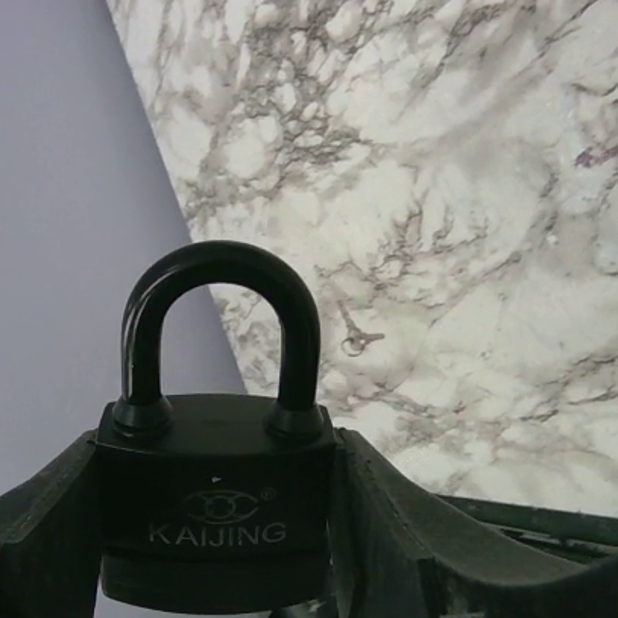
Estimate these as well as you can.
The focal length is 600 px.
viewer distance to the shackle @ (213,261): 114 mm.
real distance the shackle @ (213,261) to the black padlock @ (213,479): 45 mm.
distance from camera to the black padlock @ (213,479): 124 mm.
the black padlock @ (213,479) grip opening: 52 mm.
